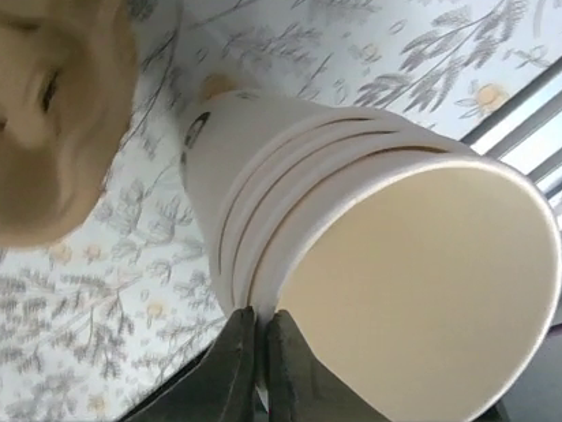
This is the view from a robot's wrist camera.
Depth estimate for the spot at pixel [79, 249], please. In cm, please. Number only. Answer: 32.8
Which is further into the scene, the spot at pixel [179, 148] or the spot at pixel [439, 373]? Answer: spot at pixel [179, 148]
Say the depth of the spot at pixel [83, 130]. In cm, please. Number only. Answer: 20.9
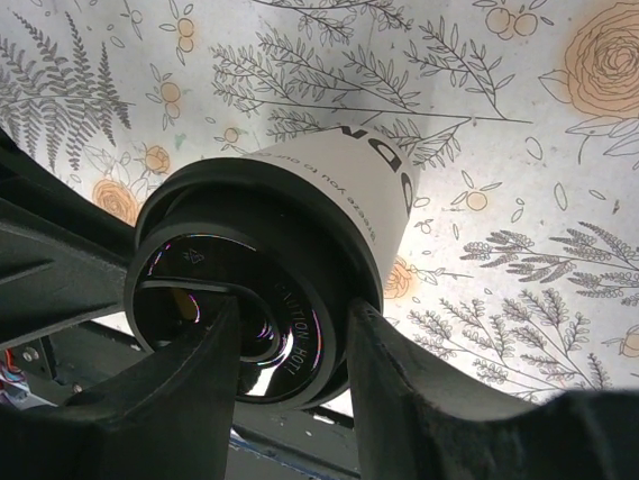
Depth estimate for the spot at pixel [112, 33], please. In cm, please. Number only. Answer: 26.6
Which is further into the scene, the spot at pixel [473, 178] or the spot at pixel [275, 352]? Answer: spot at pixel [473, 178]
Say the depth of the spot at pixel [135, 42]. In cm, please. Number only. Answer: 26.3
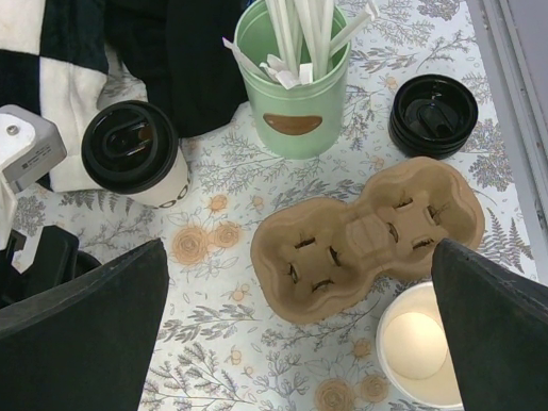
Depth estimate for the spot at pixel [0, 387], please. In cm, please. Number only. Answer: 7.1
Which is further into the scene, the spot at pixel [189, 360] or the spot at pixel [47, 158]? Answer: spot at pixel [189, 360]
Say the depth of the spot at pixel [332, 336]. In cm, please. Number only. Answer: 47.7
